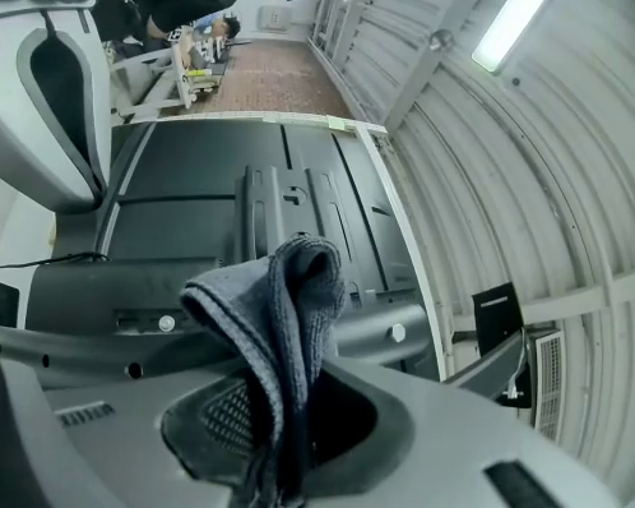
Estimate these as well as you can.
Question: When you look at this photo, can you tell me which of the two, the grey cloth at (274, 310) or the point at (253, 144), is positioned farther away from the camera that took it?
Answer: The point at (253, 144)

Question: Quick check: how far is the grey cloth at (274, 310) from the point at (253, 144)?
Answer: 41.0 cm

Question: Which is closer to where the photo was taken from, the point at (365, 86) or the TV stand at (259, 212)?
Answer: The TV stand at (259, 212)

